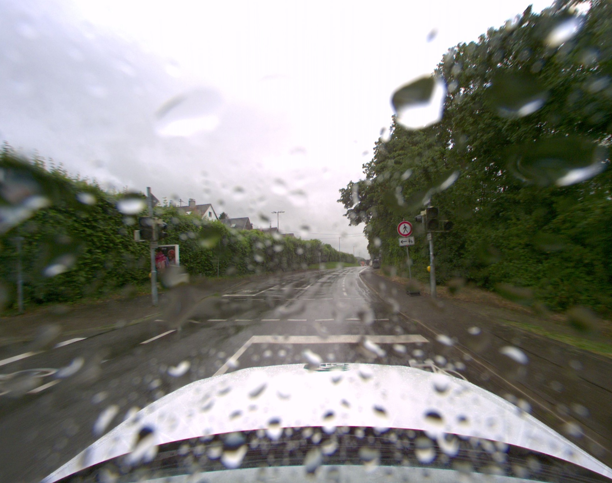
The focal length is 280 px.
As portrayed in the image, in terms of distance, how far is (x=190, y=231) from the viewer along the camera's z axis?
1702 centimetres

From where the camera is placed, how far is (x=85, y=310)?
877 centimetres

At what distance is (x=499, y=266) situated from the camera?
8148 mm

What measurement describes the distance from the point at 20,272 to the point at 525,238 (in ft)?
46.5

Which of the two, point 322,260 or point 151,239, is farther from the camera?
point 322,260

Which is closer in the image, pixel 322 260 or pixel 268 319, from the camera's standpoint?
pixel 268 319

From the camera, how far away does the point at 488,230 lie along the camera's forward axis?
9.43 meters

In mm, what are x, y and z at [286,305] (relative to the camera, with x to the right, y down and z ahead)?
(-656, 2223, 9515)

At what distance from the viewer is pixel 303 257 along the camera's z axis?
44.9m

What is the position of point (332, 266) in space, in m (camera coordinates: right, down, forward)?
(6.16, 5.61, 61.12)

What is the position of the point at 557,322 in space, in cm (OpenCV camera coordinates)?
(609, 193, 617)

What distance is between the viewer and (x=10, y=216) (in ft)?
26.0

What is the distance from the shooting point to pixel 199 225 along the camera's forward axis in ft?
58.7

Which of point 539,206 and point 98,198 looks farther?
point 98,198

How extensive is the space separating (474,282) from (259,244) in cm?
2075

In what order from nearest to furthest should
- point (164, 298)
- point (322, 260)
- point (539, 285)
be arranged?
1. point (539, 285)
2. point (164, 298)
3. point (322, 260)

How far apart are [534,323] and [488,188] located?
5.45 meters

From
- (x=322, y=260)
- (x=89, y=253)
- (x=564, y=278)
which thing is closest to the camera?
(x=564, y=278)

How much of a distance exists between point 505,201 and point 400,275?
8.93 metres

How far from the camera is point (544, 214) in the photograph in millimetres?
7949

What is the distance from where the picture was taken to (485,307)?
7.15 meters

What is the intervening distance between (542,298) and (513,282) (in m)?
0.85

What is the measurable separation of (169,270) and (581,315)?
15.3 metres
